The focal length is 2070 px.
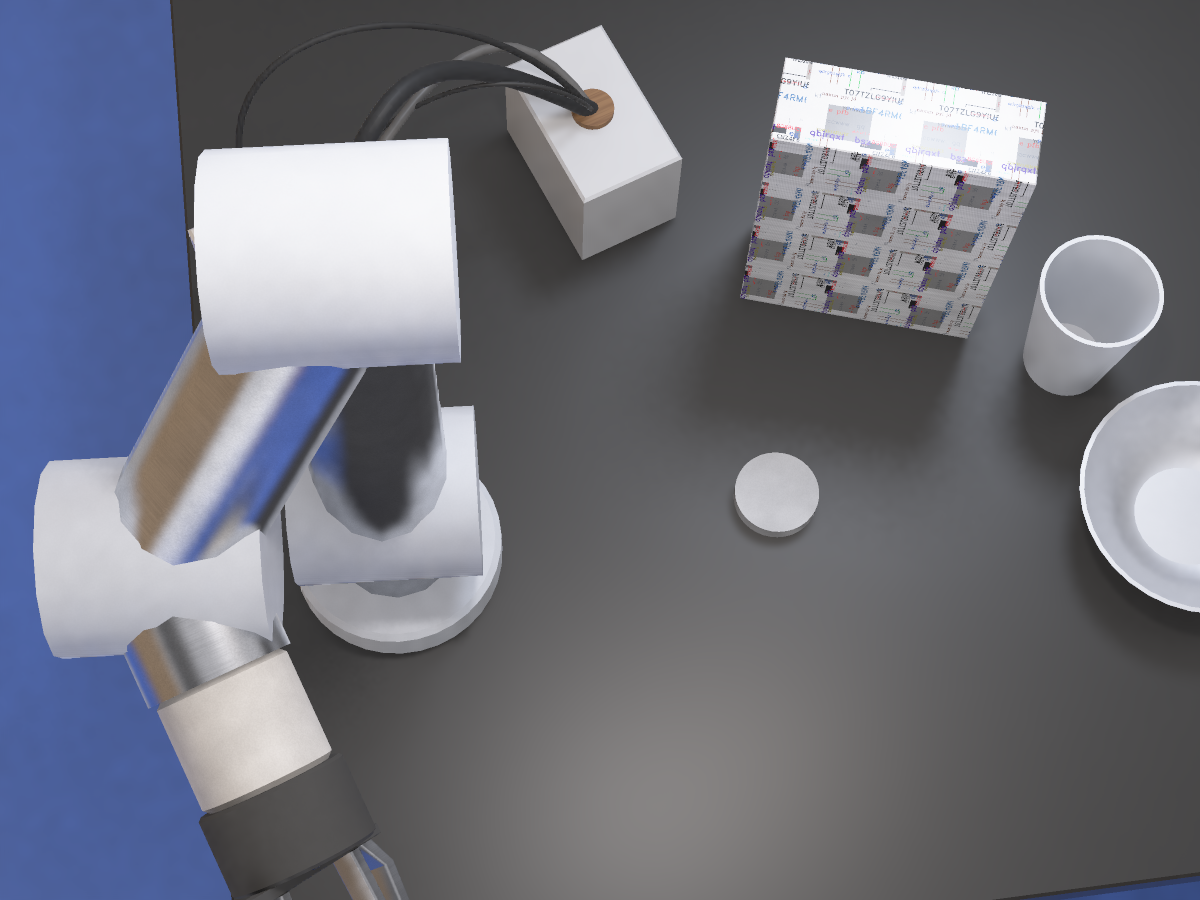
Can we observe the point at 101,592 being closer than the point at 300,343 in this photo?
No

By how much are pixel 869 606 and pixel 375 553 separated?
0.342 m

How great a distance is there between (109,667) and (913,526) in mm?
1053

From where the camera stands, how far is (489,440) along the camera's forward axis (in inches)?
54.93

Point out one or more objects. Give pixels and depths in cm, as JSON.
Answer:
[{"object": "box", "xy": [889, 196], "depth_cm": 126.9}]

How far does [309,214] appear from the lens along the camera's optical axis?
2.980 feet

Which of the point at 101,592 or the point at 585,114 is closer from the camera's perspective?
the point at 101,592

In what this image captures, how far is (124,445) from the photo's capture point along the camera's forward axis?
2221 mm

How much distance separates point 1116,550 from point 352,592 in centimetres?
49.9

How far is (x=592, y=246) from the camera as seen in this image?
143.2 cm

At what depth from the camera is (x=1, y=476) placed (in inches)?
86.83

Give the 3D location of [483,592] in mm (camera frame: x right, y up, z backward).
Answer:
(-75, -91, -1323)

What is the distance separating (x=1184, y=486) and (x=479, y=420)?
0.477 m

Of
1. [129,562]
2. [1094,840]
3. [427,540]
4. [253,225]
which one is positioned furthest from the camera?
[1094,840]

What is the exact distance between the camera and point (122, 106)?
2.372 metres

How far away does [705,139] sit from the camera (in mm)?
1483

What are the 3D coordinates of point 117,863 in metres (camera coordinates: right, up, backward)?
(-0.481, -0.412, -2.059)

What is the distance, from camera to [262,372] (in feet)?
3.130
